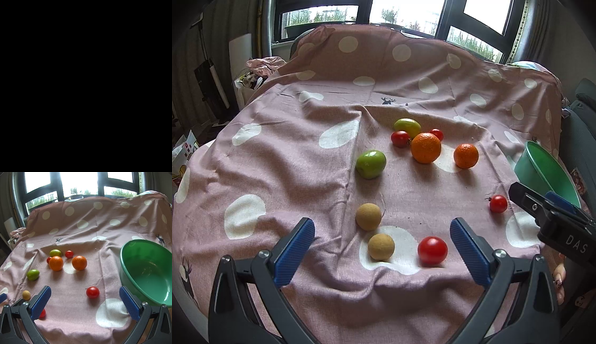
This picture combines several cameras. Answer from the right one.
Which is the more faraway one, the yellow-green fruit located at (407, 127) or the surface at (441, 229)?
Answer: The yellow-green fruit located at (407, 127).
Which is the more faraway one, the red tomato located at (432, 250) or the green fruit located at (371, 164)?
Answer: The green fruit.
Which is the more faraway one, the surface at (506, 143) or the surface at (420, 209)?
Answer: The surface at (506, 143).
